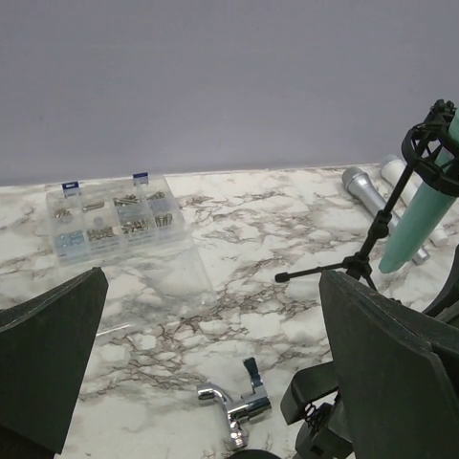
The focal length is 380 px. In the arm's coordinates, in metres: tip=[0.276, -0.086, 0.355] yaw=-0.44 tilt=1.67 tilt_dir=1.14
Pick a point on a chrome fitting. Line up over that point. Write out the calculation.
Chrome fitting: at (236, 406)
Spot straight below the gripper: below the picture
Offset right in the picture ≈ 0.050 m
Offset up in the picture ≈ 0.074 m
Picture right, in the arm's axes = (cos(yaw), sin(yaw)) = (cos(-0.44), sin(-0.44)) = (0.905, -0.426)
Picture up, in the arm's axes = (-sin(yaw), cos(yaw)) = (0.426, 0.905)
Move = offset right * picture right + offset up * picture up = 0.050 * (0.905, -0.426) + 0.074 * (0.426, 0.905) = (0.077, 0.046) m
Target = tip + move = (0.276, -0.086) + (0.077, 0.046) = (0.353, -0.040) m
Length of the move = sqrt(0.077^2 + 0.046^2) = 0.090 m
Lined up already (within 0.02 m)? 0.090 >= 0.02, so no
